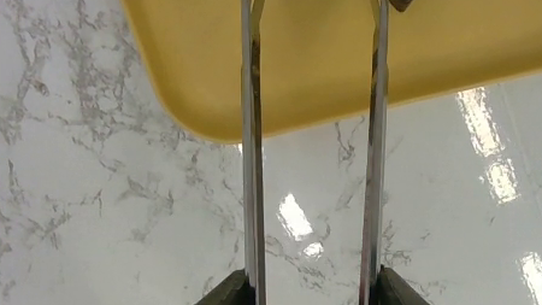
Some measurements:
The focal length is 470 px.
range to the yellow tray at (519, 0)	8.4in
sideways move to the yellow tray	3.7in right
